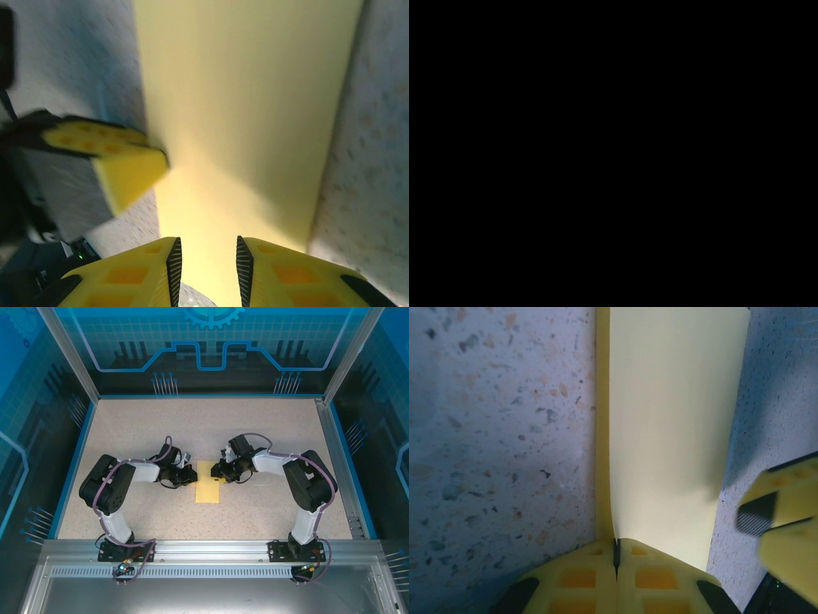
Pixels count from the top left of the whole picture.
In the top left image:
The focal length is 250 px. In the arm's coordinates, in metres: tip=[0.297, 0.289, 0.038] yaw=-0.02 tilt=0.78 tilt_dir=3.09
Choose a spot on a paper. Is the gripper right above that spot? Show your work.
Paper: at (256, 108)
Where the gripper would land: (254, 213)
Offset right in the image ~ -0.002 m
Offset up in the image ~ 0.047 m
Image right, in the arm's axes = (cos(yaw), sin(yaw)) = (cos(-0.02), sin(-0.02)) = (1.000, -0.020)
Image up, in the arm's axes = (-sin(yaw), cos(yaw)) = (0.020, 1.000)
Move = offset right * image right + offset up * image up = -0.002 * (1.000, -0.020) + 0.047 * (0.020, 1.000) = (-0.001, 0.047) m
New position = tip + move = (0.297, 0.289) + (-0.001, 0.047) = (0.296, 0.336) m
Length of the move = sqrt((-0.001)**2 + 0.047**2) = 0.047 m
Lined up (within 0.02 m)? 0.047 >= 0.02, so no
